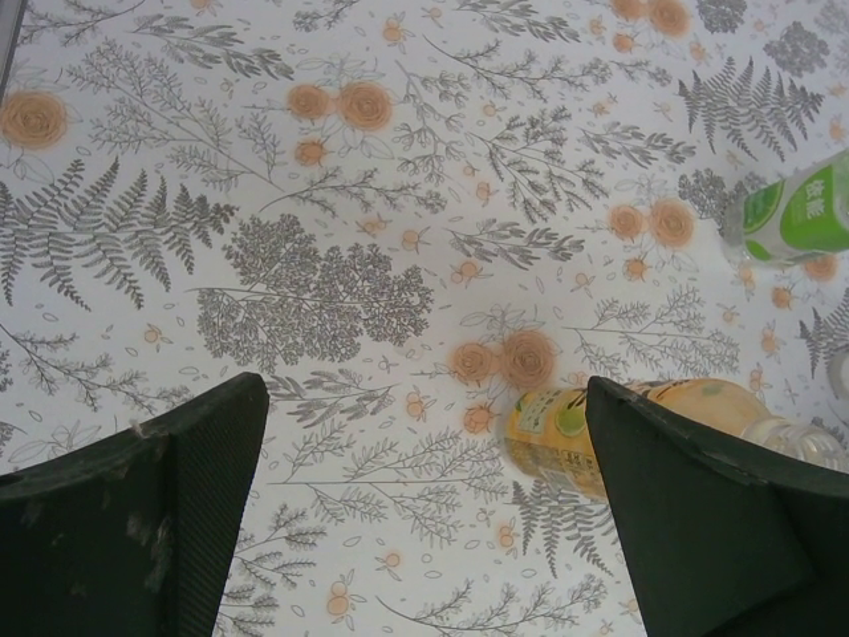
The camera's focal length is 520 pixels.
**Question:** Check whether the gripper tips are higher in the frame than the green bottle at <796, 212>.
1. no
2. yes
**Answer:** 1

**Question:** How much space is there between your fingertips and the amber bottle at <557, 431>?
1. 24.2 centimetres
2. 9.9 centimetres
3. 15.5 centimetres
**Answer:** 3

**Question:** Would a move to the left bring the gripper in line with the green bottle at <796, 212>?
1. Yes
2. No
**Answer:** 2

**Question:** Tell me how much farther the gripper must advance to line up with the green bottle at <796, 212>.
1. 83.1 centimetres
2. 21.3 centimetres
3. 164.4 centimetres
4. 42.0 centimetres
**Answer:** 2

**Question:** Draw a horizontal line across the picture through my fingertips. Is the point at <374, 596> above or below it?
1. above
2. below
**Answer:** 2

